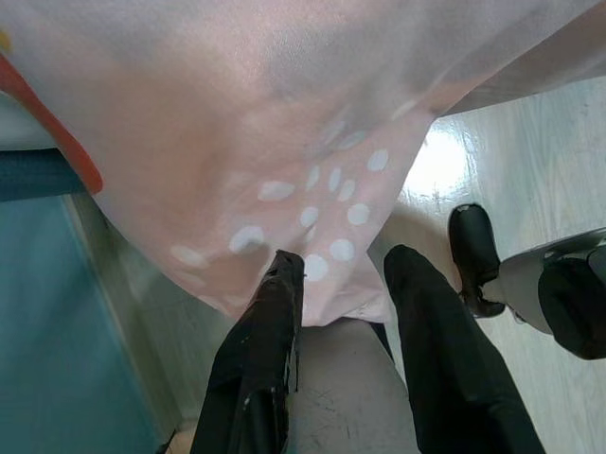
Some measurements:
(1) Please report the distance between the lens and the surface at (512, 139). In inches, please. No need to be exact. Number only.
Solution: 24
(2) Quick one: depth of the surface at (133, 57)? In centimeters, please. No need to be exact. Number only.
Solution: 8
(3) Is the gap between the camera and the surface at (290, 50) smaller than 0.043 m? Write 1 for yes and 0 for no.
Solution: 0
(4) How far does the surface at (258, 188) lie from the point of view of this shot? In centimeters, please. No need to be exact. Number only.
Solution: 13
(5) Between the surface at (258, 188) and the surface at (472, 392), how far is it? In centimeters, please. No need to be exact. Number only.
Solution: 9
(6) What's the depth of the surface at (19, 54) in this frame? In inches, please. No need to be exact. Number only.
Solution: 3
